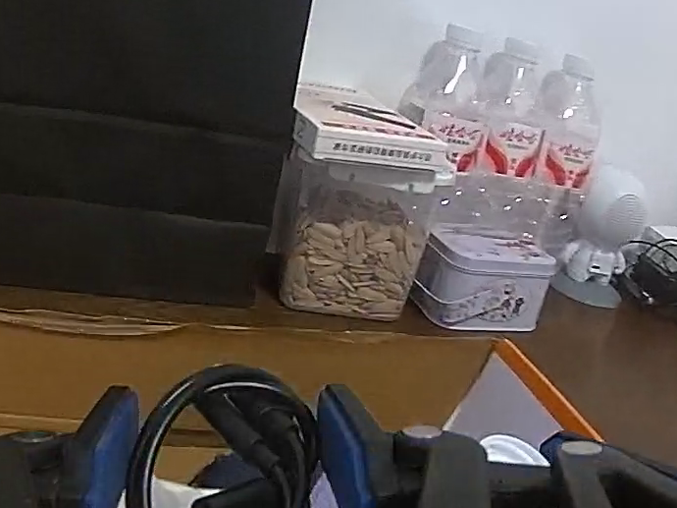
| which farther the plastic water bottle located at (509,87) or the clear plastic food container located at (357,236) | the plastic water bottle |
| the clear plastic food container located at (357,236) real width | 103 mm |
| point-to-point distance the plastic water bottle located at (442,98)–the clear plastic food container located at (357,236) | 169 mm |
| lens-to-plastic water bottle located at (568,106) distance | 621 mm |
